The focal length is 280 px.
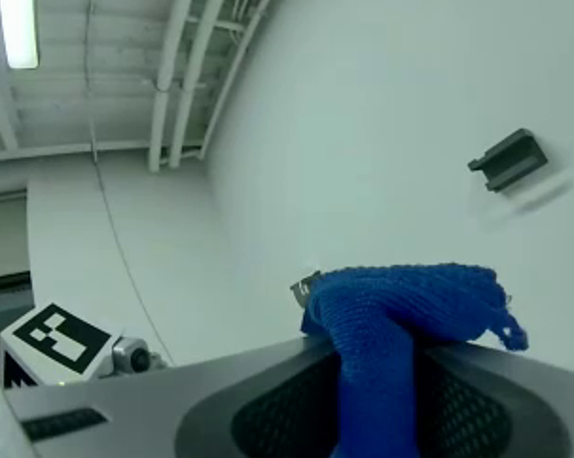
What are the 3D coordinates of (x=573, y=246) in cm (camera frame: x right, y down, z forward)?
(68.9, 6.8, 47.7)

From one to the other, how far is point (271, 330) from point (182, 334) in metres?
0.659

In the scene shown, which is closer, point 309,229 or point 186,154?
point 309,229

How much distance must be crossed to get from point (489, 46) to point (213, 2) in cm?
143.4

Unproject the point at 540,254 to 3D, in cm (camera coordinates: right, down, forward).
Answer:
(65.0, 8.8, 55.6)

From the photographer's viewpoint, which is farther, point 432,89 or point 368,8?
point 368,8

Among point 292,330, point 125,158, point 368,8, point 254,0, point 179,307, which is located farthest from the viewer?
point 125,158

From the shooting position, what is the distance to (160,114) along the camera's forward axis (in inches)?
79.00

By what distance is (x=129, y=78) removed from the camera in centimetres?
200.7

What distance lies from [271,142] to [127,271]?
4.854ft

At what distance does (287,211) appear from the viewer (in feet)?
5.370

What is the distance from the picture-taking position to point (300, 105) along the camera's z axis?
1358 mm

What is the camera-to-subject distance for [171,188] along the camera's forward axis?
259.2 centimetres

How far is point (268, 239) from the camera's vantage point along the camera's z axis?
1.907m

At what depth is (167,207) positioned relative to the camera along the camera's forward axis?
8.234ft

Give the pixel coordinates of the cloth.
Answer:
(383, 383)

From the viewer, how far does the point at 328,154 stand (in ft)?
4.055

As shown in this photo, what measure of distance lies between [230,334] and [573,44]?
2546 millimetres
